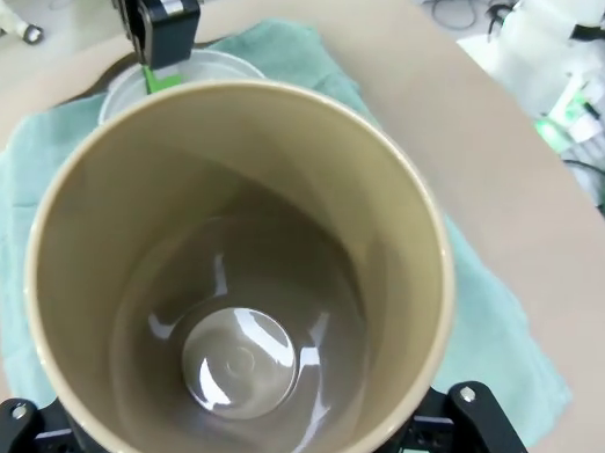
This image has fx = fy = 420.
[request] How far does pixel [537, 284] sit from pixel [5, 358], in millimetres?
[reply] 403 millimeters
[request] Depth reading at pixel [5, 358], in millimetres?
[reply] 253 millimeters
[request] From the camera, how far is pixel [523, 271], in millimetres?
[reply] 282 millimeters
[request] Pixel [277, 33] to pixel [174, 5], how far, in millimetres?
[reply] 190 millimeters
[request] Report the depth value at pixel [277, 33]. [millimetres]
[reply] 368 millimeters
